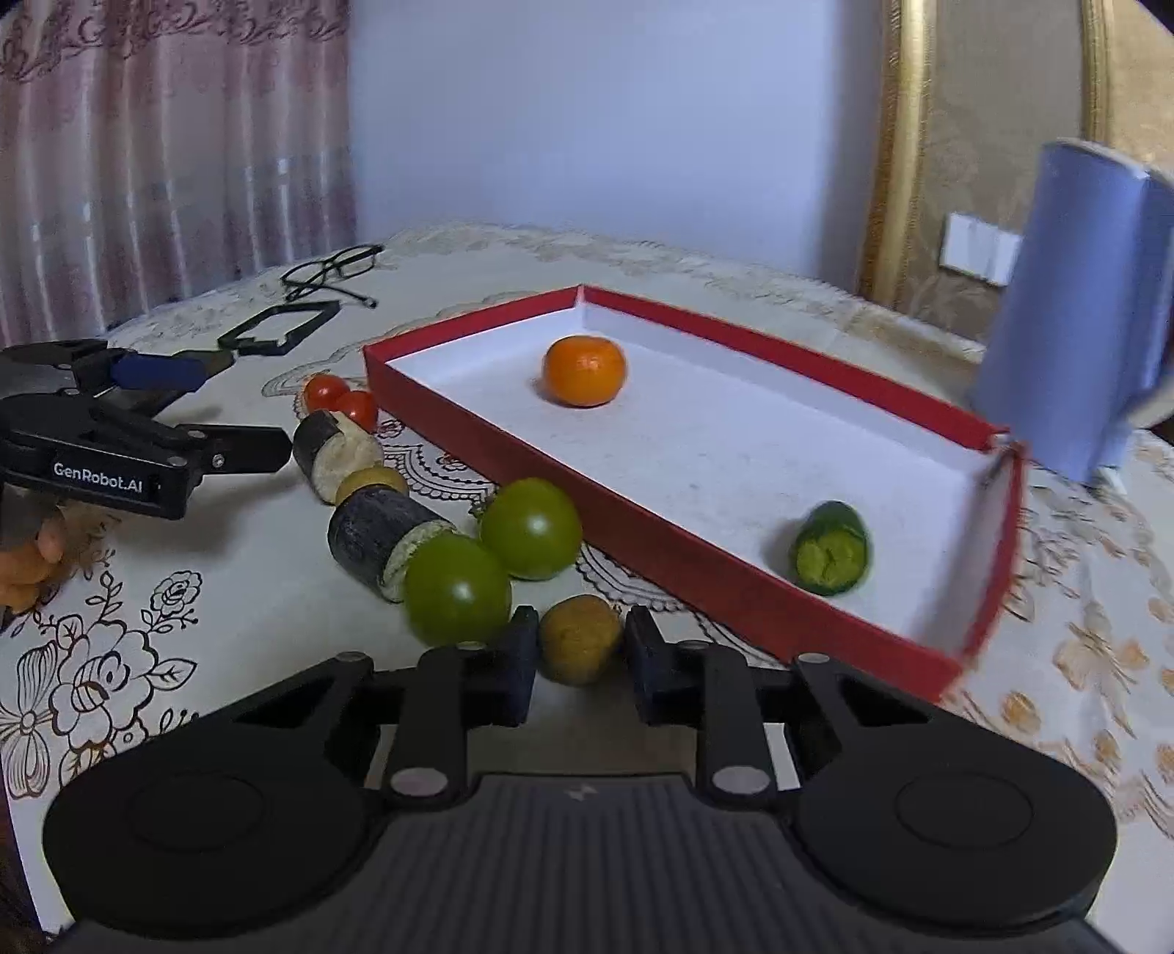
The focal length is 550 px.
Judging by the photo, is the green fruit at (458, 597) more to the left or more to the right than the red-rimmed box at (731, 428)?
Answer:
Left.
Is the orange fruit at (585, 369) broader than 20 millimetres?
Answer:
Yes.
In the picture, does the path from the orange fruit at (585, 369) to the green fruit at (458, 597) go down or up?
Answer:
Down.
Camera-relative depth: does the green fruit at (458, 597) move closer or farther to get to the red-rimmed box at (731, 428)?
Answer:
Farther.
To be at the green fruit at (458, 597), must the orange fruit at (585, 369) go farther from the camera or closer to it?
Answer:
Closer.
In this photo, would you say the green fruit at (458, 597) is down or up from the red-rimmed box at (731, 428)?
Answer:
Down.
